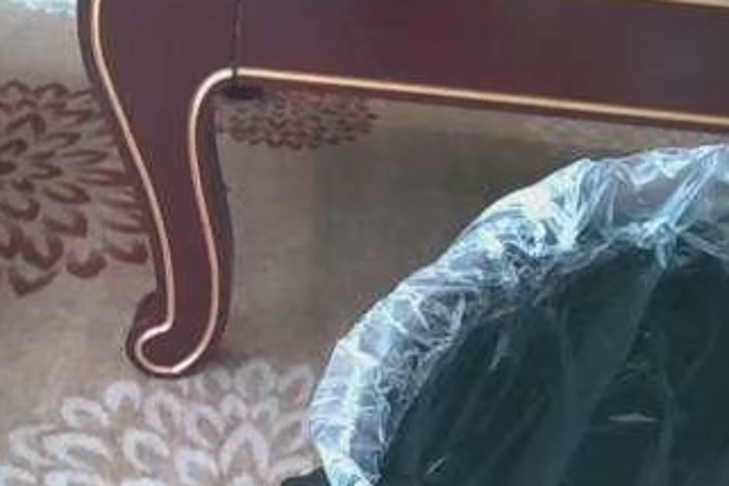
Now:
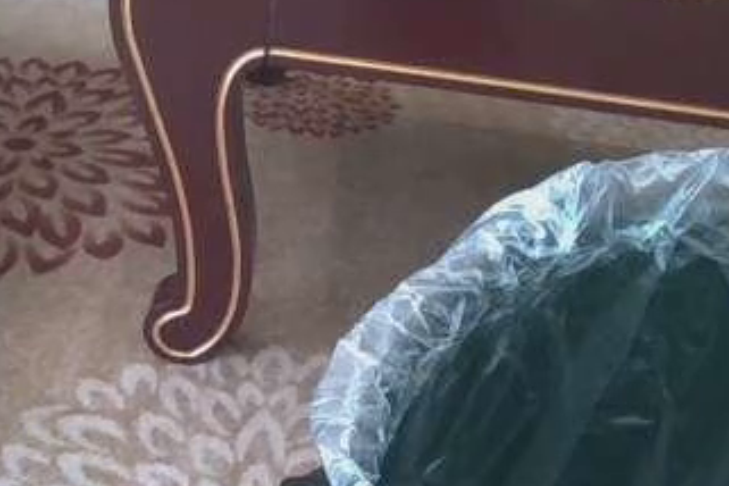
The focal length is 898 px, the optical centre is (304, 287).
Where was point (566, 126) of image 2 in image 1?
[542, 129]
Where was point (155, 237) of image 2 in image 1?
[137, 254]
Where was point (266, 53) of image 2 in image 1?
[234, 73]
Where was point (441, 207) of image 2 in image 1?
[419, 215]
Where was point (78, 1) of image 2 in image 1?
[56, 22]
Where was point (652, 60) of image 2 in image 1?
[611, 66]
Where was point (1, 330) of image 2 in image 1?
out of view
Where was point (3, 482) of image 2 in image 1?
out of view
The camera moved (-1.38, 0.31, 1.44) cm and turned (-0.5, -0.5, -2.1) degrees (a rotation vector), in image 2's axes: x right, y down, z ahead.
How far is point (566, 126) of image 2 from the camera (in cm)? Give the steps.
Same point in image 1: (542, 129)
Lens distortion: small
With the camera's turn undone = (542, 129) rotated by (0.5, 0.5, 2.1) degrees = (557, 130)
Disparity in x = 557 - 566 = -9 px, too small to triangulate
Estimated depth: about 142.6 cm
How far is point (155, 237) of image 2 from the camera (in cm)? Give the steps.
Same point in image 1: (137, 254)
Lens distortion: small
With the camera's turn undone = (137, 254) rotated by (0.5, 0.5, 2.1) degrees = (146, 240)
Disparity in x = 146 - 155 = -9 px, too small to triangulate
Estimated depth: about 102.1 cm
